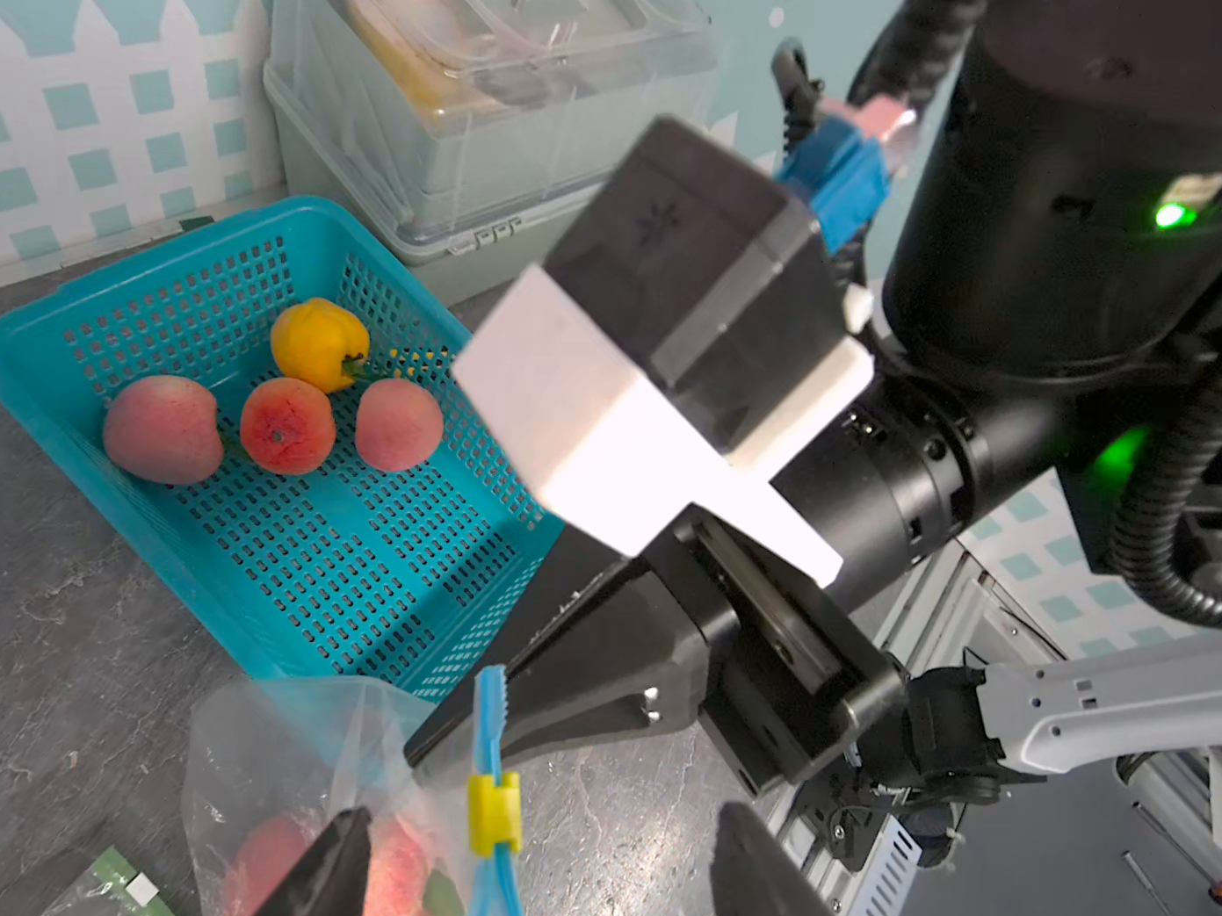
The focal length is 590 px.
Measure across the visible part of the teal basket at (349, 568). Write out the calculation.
True size ≈ 27.0 cm
Edges: (154, 568), (441, 306)
Size in the image = sqrt((441 - 154)^2 + (568 - 306)^2) = 389 px
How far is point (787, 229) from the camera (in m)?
0.066
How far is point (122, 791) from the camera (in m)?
0.364
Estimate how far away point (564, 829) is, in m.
0.436
